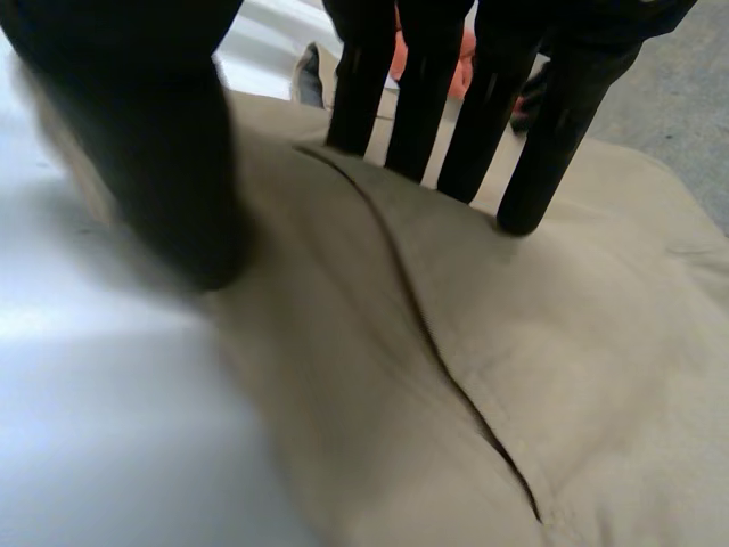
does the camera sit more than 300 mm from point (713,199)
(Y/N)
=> Y
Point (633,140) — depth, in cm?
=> 72.7 cm
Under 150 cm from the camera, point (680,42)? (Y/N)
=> Y
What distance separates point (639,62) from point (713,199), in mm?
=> 258 mm
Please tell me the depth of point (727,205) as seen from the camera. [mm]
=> 625 mm
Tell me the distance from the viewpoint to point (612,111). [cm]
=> 75.4 cm
